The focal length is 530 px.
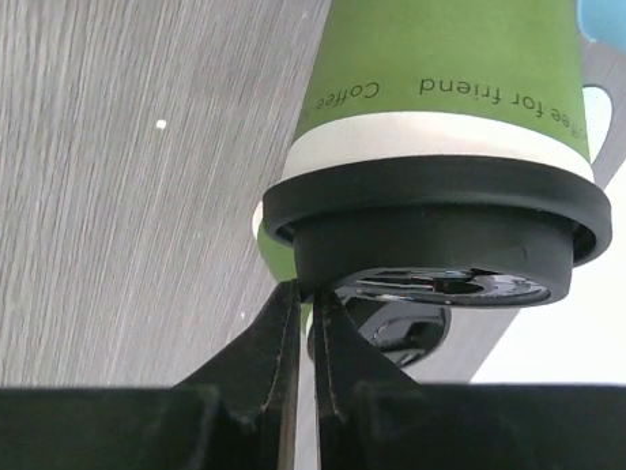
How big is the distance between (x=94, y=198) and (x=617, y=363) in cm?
58.9

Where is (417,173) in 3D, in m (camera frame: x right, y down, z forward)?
(0.018, -0.011, 0.093)

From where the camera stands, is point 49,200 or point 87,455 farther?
point 49,200

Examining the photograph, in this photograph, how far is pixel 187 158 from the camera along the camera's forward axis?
11.82 inches

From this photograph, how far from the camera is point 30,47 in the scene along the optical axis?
0.750 feet

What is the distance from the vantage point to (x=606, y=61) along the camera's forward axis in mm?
449

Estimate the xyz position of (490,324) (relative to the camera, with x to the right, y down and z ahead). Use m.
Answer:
(0.220, 0.111, 0.659)

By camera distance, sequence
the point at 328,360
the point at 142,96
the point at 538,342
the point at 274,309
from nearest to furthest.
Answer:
the point at 328,360 → the point at 274,309 → the point at 142,96 → the point at 538,342

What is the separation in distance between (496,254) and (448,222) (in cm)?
1.1

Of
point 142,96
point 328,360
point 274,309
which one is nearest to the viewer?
point 328,360

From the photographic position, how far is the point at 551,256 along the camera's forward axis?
10.3cm

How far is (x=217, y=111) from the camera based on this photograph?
0.958 feet

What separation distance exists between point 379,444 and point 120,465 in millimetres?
15

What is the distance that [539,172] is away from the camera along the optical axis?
0.095 meters

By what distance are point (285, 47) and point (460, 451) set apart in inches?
11.19

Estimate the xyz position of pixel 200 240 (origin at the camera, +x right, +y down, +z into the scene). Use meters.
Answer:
(-0.072, 0.003, 0.341)

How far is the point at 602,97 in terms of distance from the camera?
37.0cm

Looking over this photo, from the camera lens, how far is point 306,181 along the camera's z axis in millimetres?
105

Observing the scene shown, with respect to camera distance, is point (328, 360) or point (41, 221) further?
point (41, 221)

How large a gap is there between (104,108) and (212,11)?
0.234ft

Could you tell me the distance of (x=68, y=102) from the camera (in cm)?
25.0

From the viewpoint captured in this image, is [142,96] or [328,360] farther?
[142,96]

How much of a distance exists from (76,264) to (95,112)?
9.4 cm
